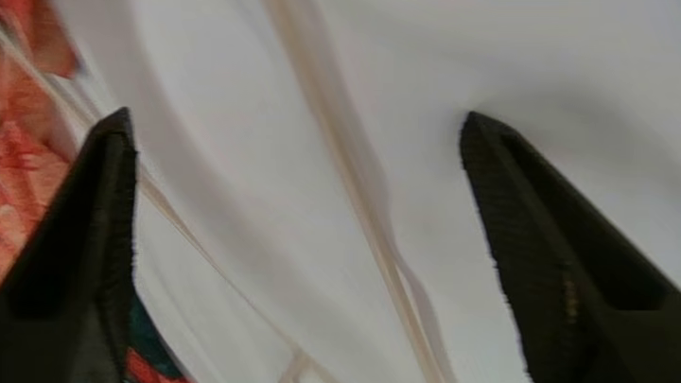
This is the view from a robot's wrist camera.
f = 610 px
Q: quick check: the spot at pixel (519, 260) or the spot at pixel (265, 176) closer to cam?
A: spot at pixel (519, 260)
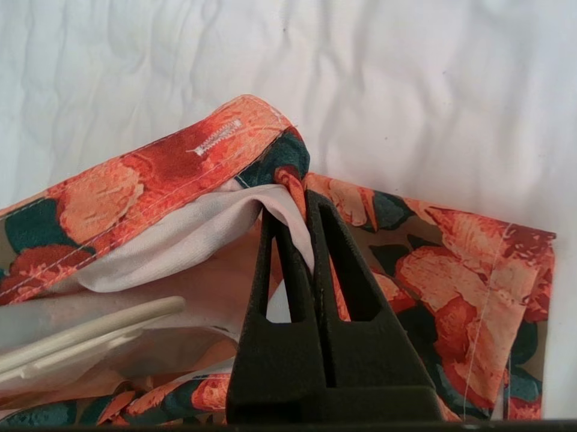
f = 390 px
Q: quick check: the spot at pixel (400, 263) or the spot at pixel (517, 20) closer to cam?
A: spot at pixel (517, 20)
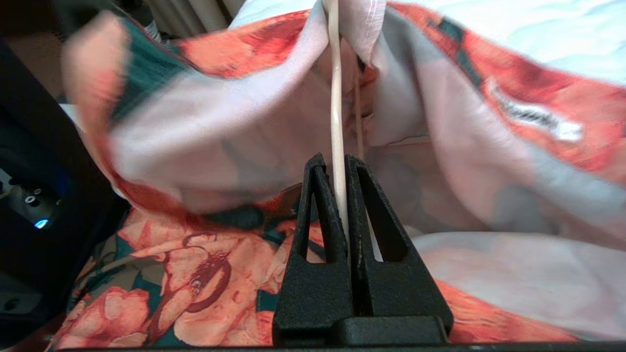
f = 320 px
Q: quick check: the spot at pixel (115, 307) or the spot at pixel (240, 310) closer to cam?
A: spot at pixel (240, 310)
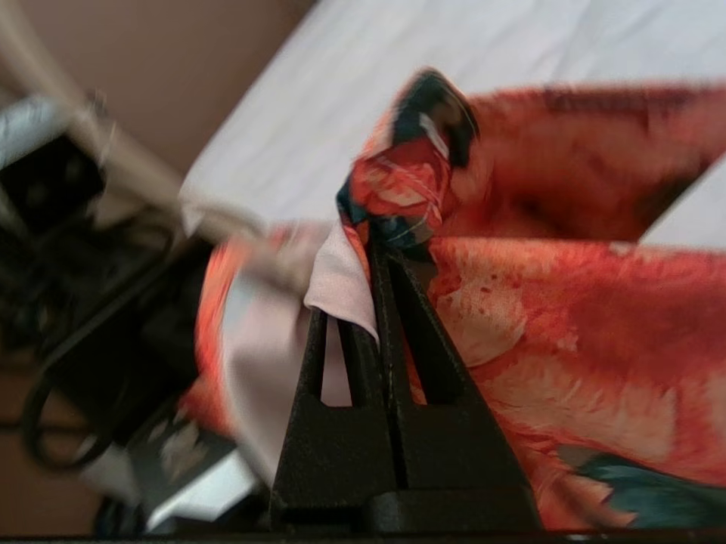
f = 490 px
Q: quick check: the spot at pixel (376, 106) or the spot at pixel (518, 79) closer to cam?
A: spot at pixel (518, 79)
